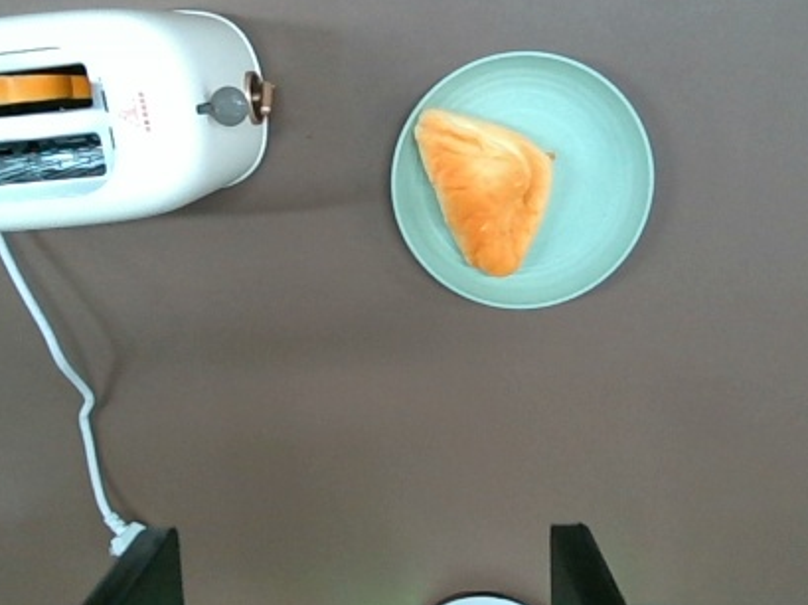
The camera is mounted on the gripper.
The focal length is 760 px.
Q1. distance between the cream-white toaster seen at (56, 119) and the pale green plate seen at (617, 133)? Roughly is fine.
A1. 390 millimetres

Q2. will need to grip the pale green plate, how wide is it
Roughly is fine.
A2. 202 millimetres

Q3. The pale green plate vs the toaster button, which is nearer the lens?
A3. The toaster button

